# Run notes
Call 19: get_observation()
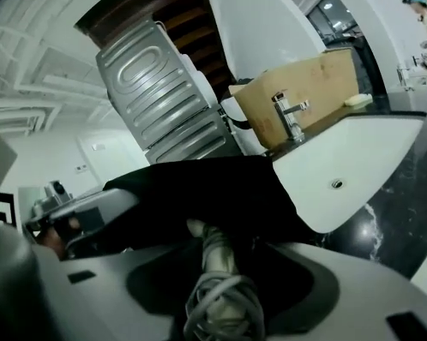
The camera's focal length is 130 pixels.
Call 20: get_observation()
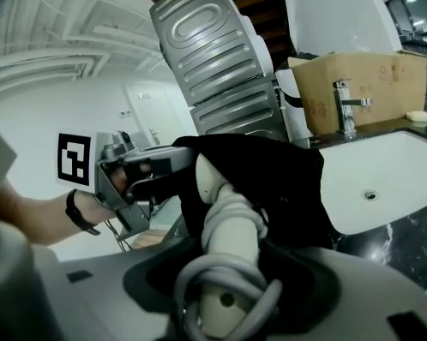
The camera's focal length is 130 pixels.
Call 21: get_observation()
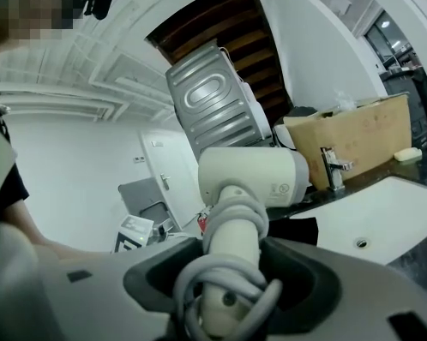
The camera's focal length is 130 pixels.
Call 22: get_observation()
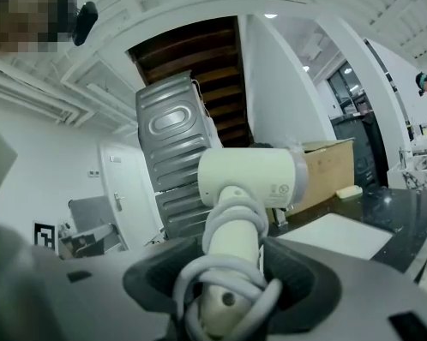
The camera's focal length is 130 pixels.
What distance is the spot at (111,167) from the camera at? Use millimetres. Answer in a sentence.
I'd say 2114 mm.
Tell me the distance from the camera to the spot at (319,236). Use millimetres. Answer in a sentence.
The spot at (319,236) sits about 323 mm away.
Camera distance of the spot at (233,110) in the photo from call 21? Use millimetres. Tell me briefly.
About 760 mm.
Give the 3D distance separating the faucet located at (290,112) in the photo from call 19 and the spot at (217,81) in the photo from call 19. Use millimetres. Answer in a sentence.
I'd say 2160 mm.
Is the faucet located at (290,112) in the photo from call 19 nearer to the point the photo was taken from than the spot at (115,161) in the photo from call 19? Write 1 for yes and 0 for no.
1
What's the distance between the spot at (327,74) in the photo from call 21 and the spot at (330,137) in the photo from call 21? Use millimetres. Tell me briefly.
Approximately 976 mm.
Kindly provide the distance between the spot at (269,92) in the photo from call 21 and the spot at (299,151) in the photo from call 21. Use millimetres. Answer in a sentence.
My estimate is 1590 mm.
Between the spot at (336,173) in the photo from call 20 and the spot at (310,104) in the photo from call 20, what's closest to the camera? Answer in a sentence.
That's the spot at (336,173) in the photo from call 20.
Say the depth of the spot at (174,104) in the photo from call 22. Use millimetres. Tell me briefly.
875 mm from the camera.
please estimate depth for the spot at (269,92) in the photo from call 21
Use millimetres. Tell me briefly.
Maybe 1797 mm.
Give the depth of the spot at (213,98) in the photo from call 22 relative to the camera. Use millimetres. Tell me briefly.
1779 mm from the camera.
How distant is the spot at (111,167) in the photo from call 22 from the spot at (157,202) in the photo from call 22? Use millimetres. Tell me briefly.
About 1973 mm.
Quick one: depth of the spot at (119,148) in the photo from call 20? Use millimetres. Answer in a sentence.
The camera is 144 mm from the spot at (119,148) in the photo from call 20.
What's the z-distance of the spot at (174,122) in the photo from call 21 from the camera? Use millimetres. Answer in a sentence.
It's roughly 3365 mm from the lens.
